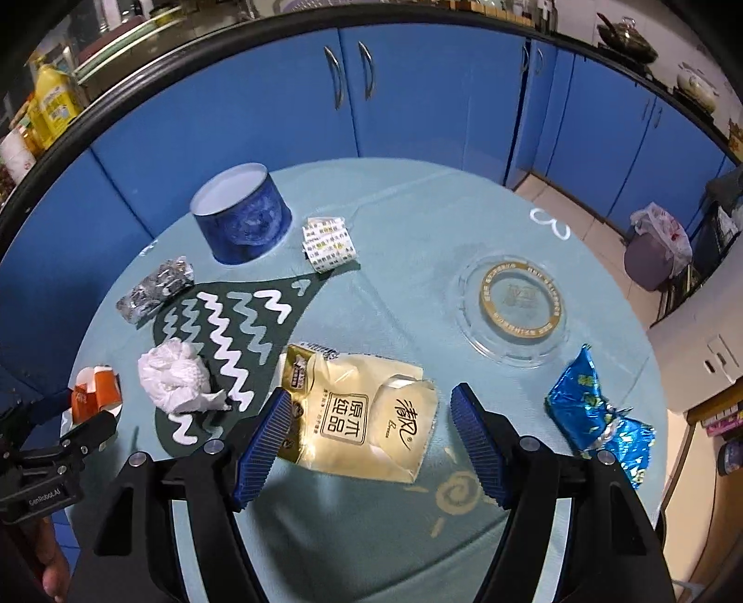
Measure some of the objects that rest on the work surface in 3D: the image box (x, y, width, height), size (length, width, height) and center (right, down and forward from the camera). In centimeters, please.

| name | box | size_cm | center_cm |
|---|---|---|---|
| crumpled white tissue | [138, 338, 92, 76] | [6.4, 4.9, 2.8] | [-12.2, 5.1, 14.8] |
| crumpled printed paper | [302, 217, 55, 56] | [4.8, 3.1, 2.7] | [-3.1, -4.2, 19.9] |

